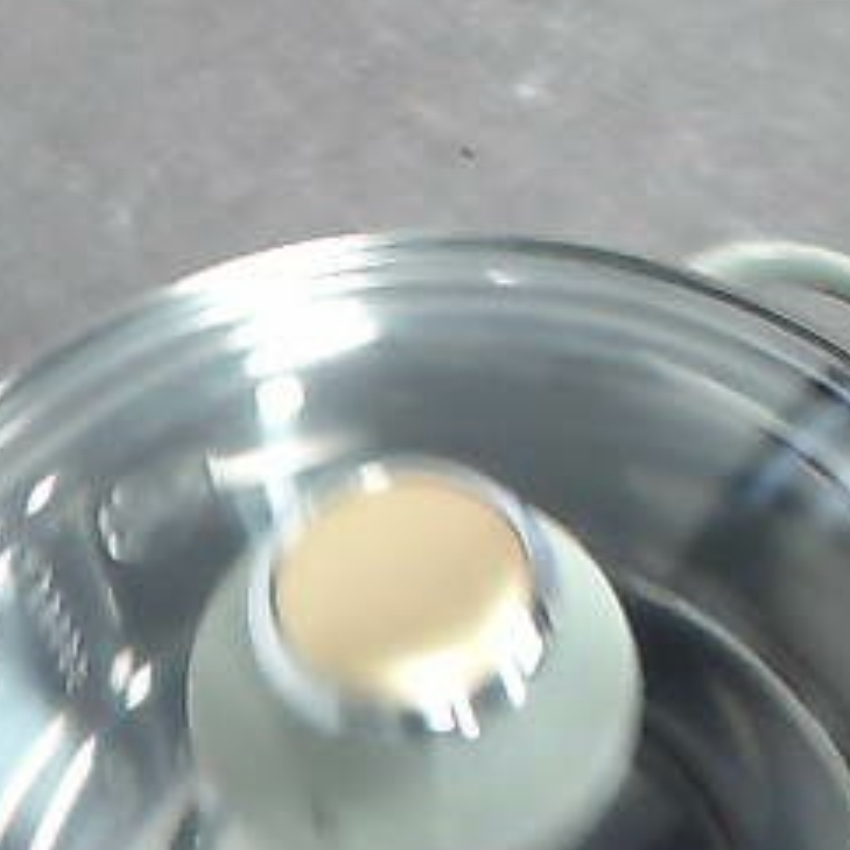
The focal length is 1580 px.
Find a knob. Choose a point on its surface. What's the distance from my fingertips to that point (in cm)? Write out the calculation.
Where the fingertips would meet: pixel (447, 575), depth ≈ 13.3 cm
Knob: pixel (407, 638), depth ≈ 22.9 cm
Forward = object depth - fingertip depth = 22.9 - 13.3 = 9.6 cm
Right of the fingertips ≈ -0.6 cm
Down from the fingertips ≈ 2.9 cm
Total distance = √(forward² + right² + down²) = √(9.6² + (-0.6)² + 2.9²) = 10.0 cm
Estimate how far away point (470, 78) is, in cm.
58.5
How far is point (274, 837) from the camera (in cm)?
24.0
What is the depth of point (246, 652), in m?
0.246
